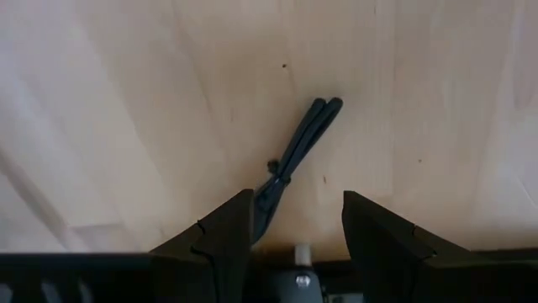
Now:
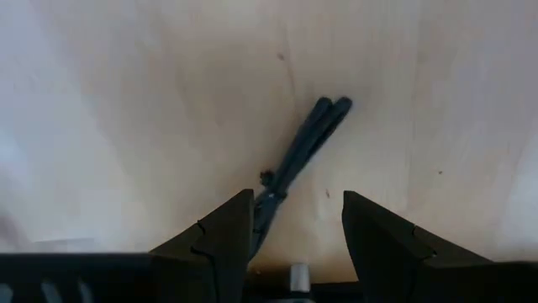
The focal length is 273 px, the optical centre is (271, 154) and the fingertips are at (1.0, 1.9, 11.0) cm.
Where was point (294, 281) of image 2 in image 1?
[298, 260]
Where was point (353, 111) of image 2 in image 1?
[343, 109]
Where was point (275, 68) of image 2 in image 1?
[279, 73]
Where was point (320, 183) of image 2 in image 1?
[318, 170]
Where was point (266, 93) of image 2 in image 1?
[271, 93]
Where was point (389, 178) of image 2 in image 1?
[377, 166]
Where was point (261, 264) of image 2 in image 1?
[269, 244]
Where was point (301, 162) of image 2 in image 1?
[301, 153]
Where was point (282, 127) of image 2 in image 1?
[284, 122]
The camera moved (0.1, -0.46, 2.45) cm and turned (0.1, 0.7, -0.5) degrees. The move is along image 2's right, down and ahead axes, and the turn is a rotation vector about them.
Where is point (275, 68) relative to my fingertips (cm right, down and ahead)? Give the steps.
In image 1: (279, 73)
Lens distortion: small
With the camera's turn undone = (279, 73) rotated by (-0.1, -0.7, 0.5) degrees = (276, 74)
Shift in y = 74 - 68 = 6 px, too small to triangulate
Depth by eye ≈ 11.5 cm
Right of the camera = (x - centre x) × depth / focal length = (275 - 271) × 11.5 / 273 = 0.2 cm
Down from the camera = (y - centre y) × depth / focal length = (68 - 154) × 11.5 / 273 = -3.6 cm
Offset = (right, down, depth) - fingertips = (0.2, -3.6, 11.5) - (1.0, 1.9, 11.0) = (-0.8, -5.5, 0.5) cm
If I closed now, would that point be between the fingertips? no
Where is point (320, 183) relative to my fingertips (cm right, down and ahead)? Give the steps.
In image 1: (318, 170)
Lens distortion: small
With the camera's turn undone = (318, 170) rotated by (-0.1, -0.7, 0.5) degrees = (314, 171)
Shift in y = 171 - 183 = -12 px
Pixels from centre = 171 - 154 = 17 px
Depth = (focal length × move down - pixels from centre × move ahead) / shift = (273 × (-0.46) - 17 × 2.45) / (-12) = (-125.58 - 41.65) / (-12) = -167.23 / (-12) = 13.9 cm
Right of the camera = (x - centre x) × depth / focal length = (320 - 271) × 13.9 / 273 = 2.5 cm
Down from the camera = (y - centre y) × depth / focal length = (183 - 154) × 13.9 / 273 = 1.5 cm
Offset = (right, down, depth) - fingertips = (2.5, 1.5, 13.9) - (1.0, 1.9, 11.0) = (1.5, -0.4, 2.9) cm
If I closed now, would that point be between the fingertips? no
